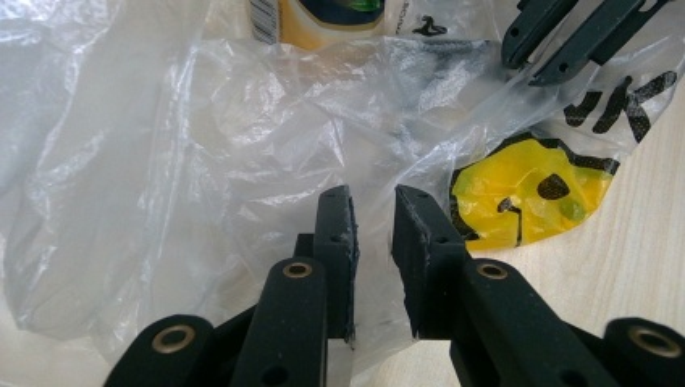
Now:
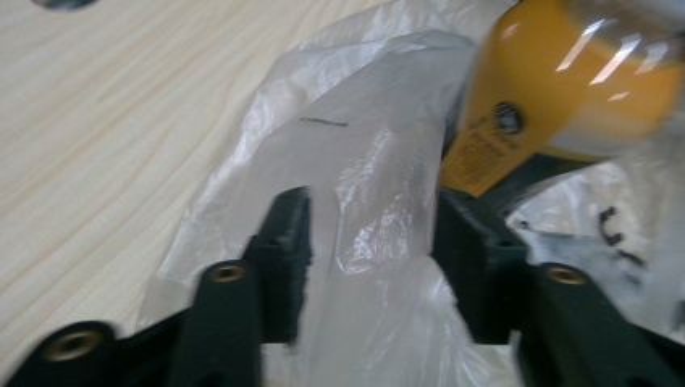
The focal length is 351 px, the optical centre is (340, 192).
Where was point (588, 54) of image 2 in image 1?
moved
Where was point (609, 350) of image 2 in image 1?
on the gripper
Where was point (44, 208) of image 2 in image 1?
out of view
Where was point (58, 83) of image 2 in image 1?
out of view
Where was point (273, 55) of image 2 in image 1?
out of view
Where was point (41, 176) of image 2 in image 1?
out of view
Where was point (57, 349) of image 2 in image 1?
on the gripper
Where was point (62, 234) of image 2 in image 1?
out of view
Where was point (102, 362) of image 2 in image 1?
on the gripper
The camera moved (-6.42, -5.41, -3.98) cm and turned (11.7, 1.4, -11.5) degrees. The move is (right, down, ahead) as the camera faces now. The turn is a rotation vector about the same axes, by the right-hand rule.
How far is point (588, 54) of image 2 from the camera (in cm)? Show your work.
Match in image 1: it moved, so can't triangulate
Depth by eye ≈ 9.1 cm
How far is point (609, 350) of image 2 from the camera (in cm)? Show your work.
Match in image 1: it moves with the camera, so can't triangulate
Depth by eye ≈ 4.9 cm
